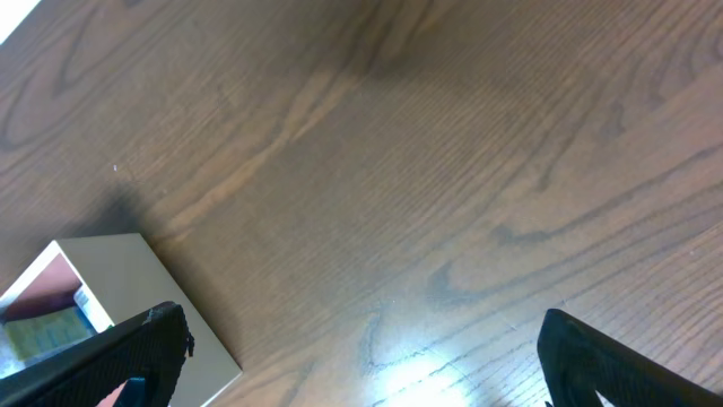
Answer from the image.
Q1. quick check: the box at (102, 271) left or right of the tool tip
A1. left

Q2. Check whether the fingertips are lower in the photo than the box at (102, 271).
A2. yes

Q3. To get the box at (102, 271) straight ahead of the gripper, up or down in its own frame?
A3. down

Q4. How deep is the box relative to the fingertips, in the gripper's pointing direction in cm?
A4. 19.5 cm

